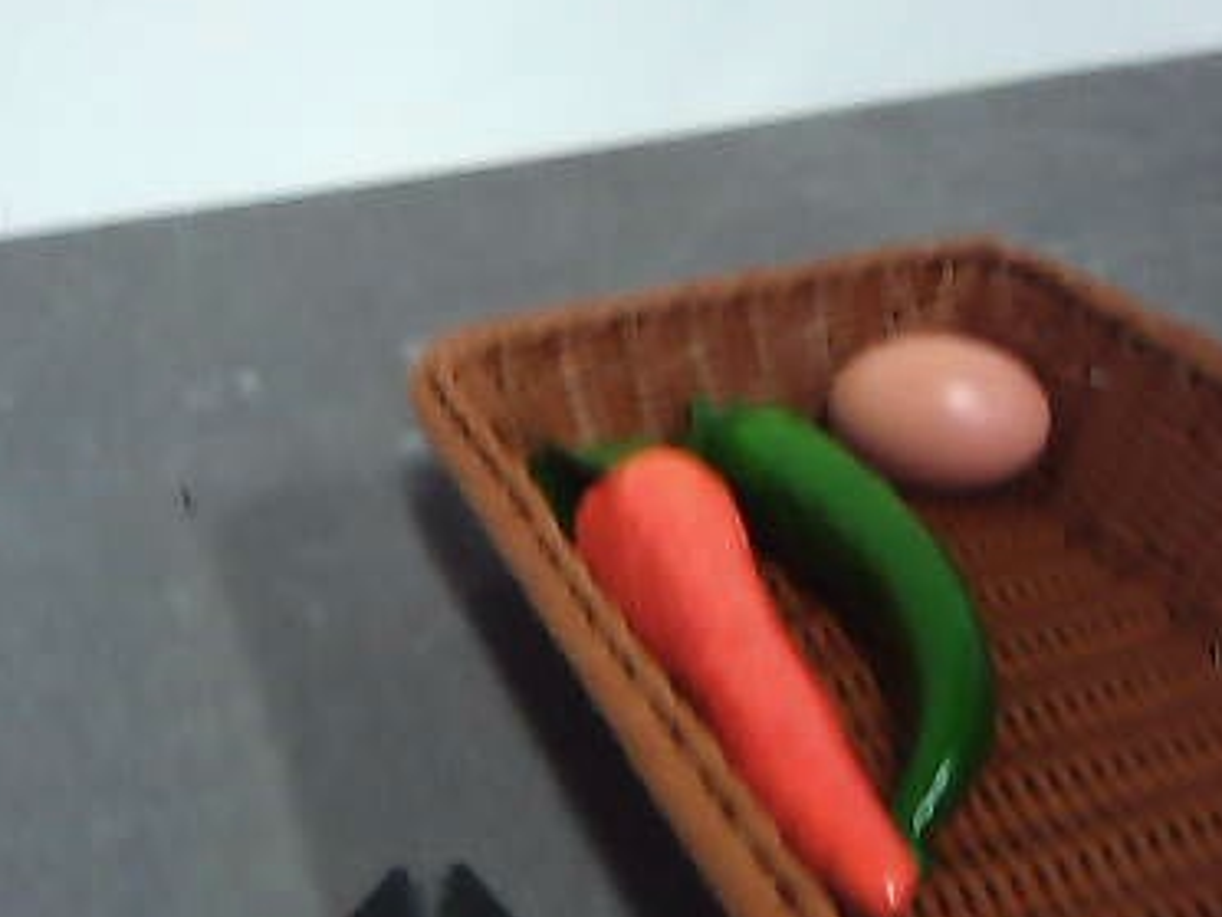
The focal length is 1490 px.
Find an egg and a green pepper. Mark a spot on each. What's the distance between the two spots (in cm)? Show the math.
Egg: pixel (937, 409), depth ~ 40.9 cm
Green pepper: pixel (836, 524), depth ~ 37.2 cm
Offset across the image ~ 4.9 cm
Depth offset = 40.9 - 37.2 = 3.7 cm
Distance = sqrt(offset across the image**2 + depth offset**2) = sqrt(4.9**2 + 3.7**2) = 6.1 cm
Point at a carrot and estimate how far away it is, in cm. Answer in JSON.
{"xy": [658, 524], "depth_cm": 35.7}
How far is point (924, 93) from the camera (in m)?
0.790
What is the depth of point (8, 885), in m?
0.345
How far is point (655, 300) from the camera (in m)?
0.441
